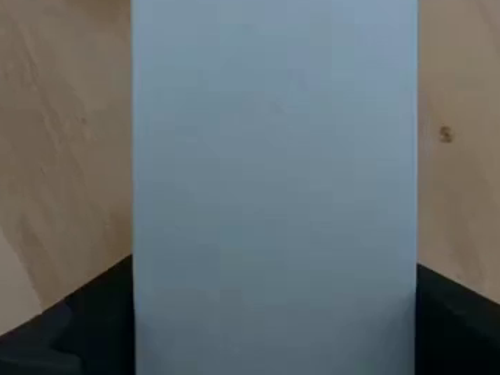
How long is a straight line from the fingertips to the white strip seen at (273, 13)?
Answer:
I estimate 57 millimetres.
